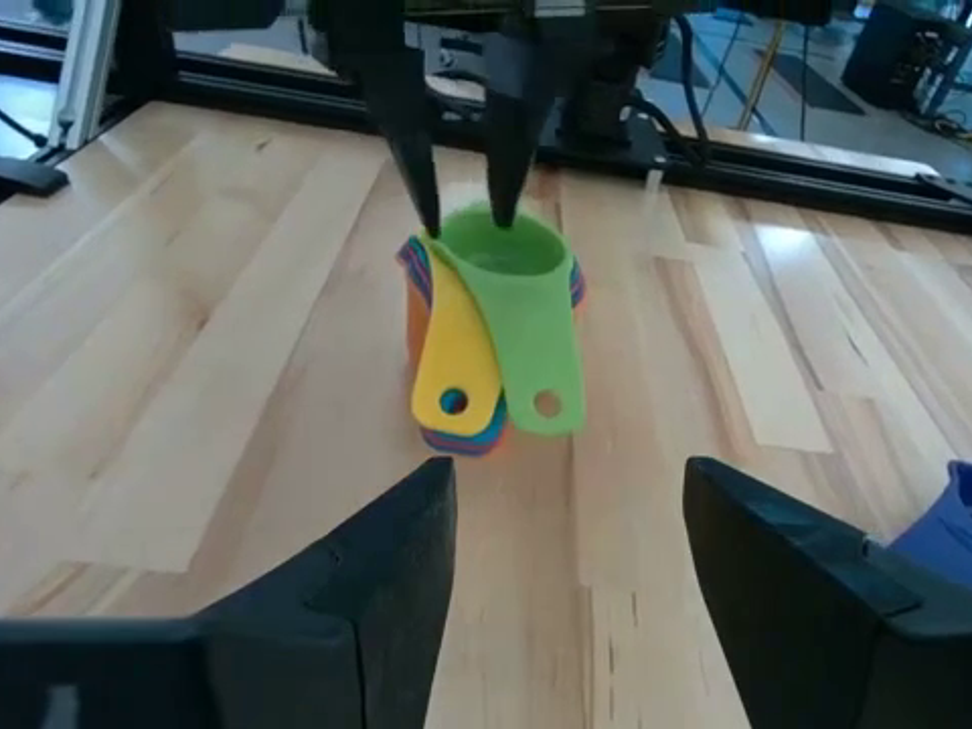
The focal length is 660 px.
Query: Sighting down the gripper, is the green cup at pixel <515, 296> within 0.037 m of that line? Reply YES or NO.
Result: YES.
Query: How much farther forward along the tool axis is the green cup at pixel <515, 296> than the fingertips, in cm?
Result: Approx. 16.6 cm.
